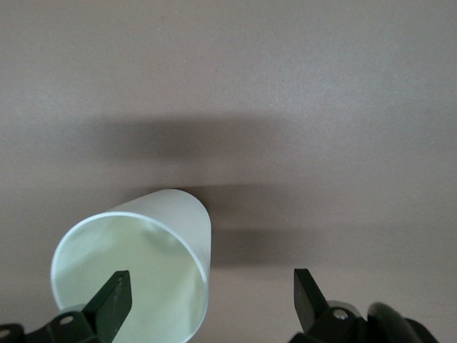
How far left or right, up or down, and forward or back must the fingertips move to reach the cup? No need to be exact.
To touch the cup, the robot must shift its gripper 2 inches left, 0 inches up and 2 inches forward.

